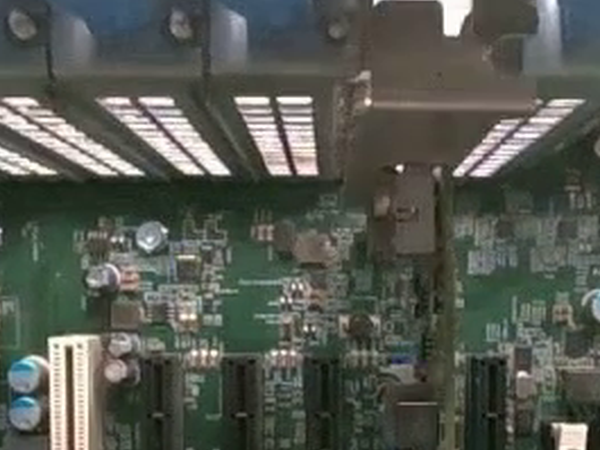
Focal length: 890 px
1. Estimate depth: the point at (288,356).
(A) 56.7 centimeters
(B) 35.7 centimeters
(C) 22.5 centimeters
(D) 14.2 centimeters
C
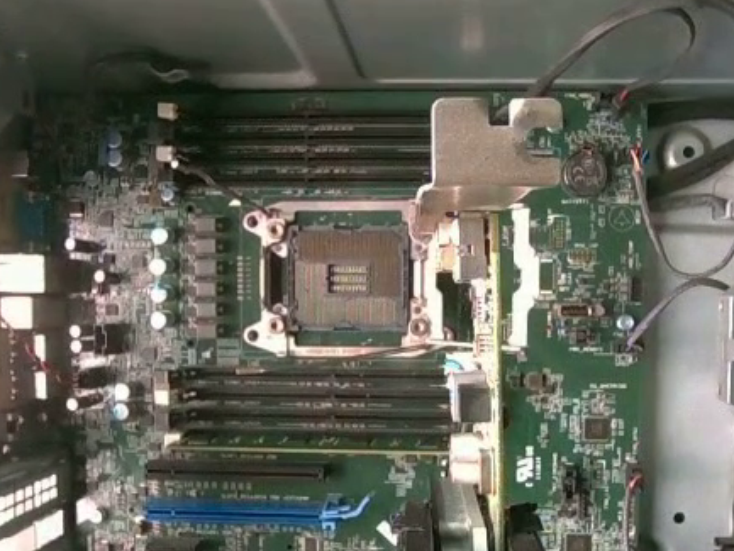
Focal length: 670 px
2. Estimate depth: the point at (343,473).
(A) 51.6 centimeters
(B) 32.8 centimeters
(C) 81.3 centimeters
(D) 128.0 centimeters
B
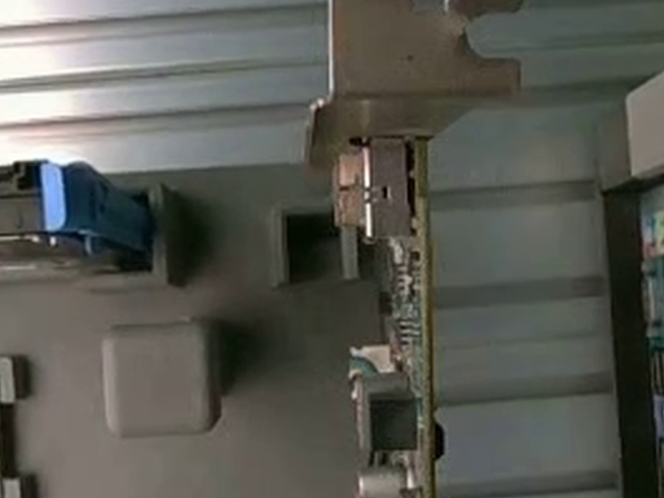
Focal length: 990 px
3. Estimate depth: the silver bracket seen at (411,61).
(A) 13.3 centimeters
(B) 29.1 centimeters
A
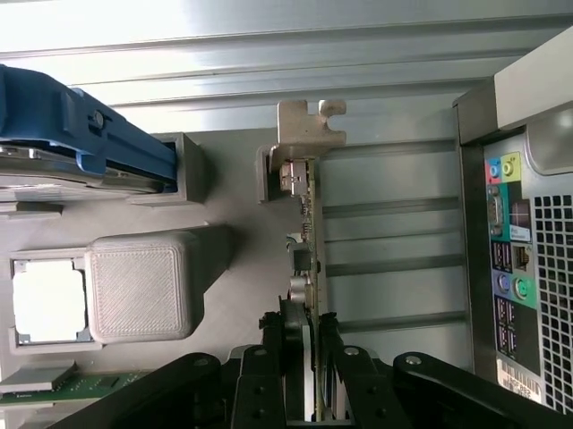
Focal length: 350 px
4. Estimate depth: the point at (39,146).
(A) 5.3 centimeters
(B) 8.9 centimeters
B
